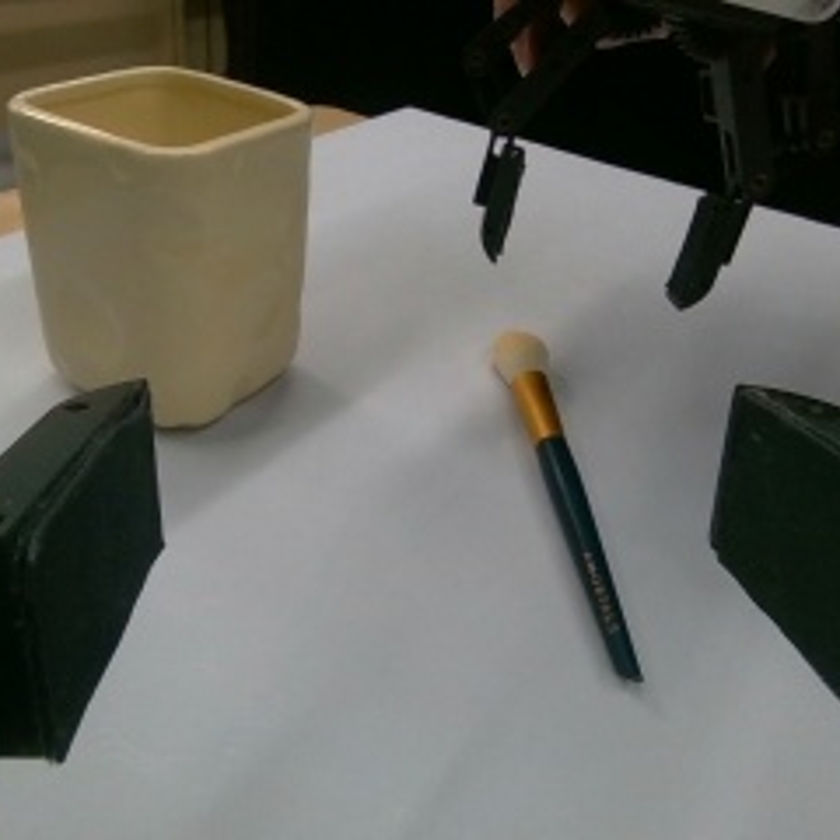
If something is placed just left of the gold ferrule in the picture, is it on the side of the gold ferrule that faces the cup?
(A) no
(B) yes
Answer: (B)
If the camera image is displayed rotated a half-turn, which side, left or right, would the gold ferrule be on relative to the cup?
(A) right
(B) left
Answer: (B)
